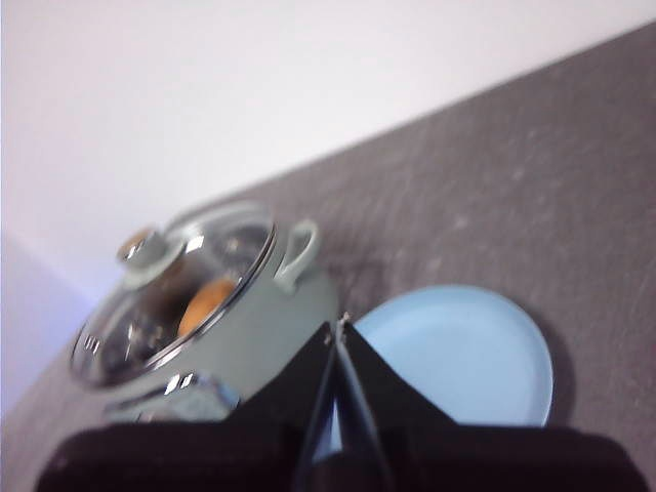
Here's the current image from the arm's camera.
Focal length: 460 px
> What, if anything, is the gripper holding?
The gripper doesn't appear to be holding anything.
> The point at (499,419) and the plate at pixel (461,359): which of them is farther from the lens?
The plate at pixel (461,359)
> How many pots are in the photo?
There is one pot.
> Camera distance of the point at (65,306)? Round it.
139 cm
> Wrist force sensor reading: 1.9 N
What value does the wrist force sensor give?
The wrist force sensor reads 1.9 N.
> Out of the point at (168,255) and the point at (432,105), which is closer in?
The point at (168,255)
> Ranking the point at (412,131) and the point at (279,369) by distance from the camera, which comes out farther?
The point at (412,131)
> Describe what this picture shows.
A dark gripper points towards a light blue plate on a dark grey surface, next to a pale pot with a clear lid and something orange visible through it.
